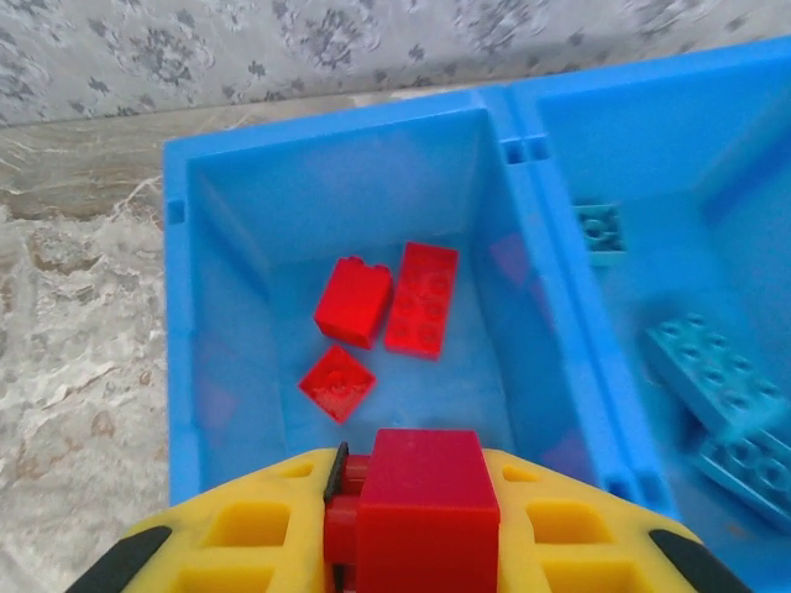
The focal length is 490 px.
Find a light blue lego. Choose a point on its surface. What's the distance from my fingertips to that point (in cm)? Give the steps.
Where the fingertips would meet: at (408, 479), depth ≈ 9.3 cm
Light blue lego: at (734, 402), depth ≈ 22.8 cm
Ahead = object depth − fingertip depth = 22.8 − 9.3 = 13.5 cm
Right of the fingertips ≈ 15.7 cm
Down from the fingertips ≈ 1.5 cm
Straight-line distance = √(ahead² + right² + down²) = √(13.5² + 15.7² + 1.5²) = 20.8 cm
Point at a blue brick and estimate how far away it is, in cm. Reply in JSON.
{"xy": [750, 466], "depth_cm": 23.9}
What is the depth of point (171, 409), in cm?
17.0
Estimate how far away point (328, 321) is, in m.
0.259
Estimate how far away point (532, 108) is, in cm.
20.8
